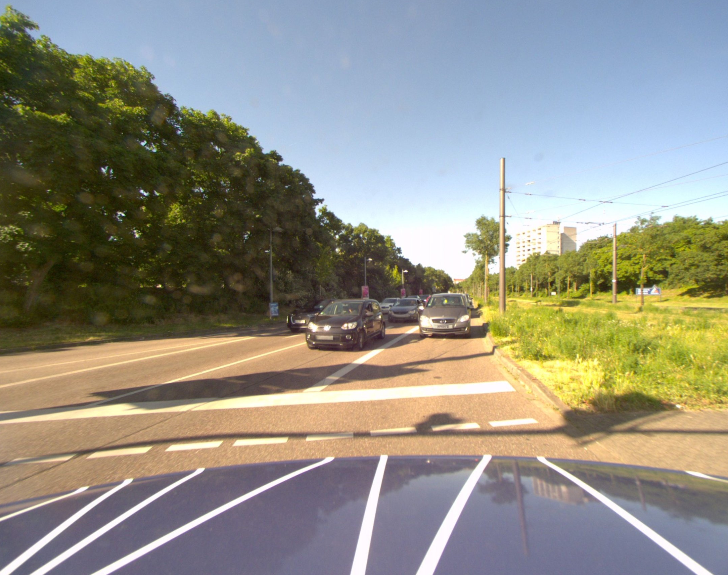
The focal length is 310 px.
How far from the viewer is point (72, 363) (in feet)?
29.5

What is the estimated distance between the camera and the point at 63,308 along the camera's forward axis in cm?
1406

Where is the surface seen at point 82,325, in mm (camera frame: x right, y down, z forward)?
(-12089, 1680, 14056)

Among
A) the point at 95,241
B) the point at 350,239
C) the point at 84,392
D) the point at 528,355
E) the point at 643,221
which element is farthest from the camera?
the point at 350,239

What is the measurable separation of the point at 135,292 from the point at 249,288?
8827mm

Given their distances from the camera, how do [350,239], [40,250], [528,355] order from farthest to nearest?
[350,239]
[40,250]
[528,355]

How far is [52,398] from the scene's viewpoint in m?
5.61

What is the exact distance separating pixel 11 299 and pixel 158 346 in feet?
22.4

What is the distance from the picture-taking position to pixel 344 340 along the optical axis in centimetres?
813

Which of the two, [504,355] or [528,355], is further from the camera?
[504,355]

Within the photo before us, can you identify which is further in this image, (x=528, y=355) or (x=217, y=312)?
(x=217, y=312)

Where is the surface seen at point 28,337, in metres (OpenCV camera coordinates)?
(-12.40, 1.88, 12.19)

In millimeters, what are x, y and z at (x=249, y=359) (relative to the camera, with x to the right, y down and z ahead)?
(-3075, 1975, 8482)

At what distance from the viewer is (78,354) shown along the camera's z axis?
34.7ft

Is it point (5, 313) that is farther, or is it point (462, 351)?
point (5, 313)

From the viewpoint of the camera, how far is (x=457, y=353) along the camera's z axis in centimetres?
792

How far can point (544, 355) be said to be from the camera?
6.21 metres

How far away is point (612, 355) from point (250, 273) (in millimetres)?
20113

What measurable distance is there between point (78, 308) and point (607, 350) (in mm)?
19110

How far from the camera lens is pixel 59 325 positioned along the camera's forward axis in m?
13.6

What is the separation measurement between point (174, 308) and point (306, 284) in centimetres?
1481

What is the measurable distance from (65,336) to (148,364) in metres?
7.45

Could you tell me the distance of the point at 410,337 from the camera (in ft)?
37.4
